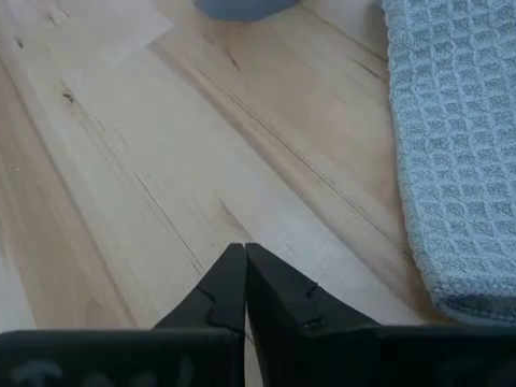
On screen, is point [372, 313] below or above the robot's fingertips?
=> below
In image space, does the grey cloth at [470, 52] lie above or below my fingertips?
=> above
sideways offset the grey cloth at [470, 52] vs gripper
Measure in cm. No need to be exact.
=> right by 9 cm
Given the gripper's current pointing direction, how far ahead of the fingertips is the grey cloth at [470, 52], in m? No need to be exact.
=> 0.04 m
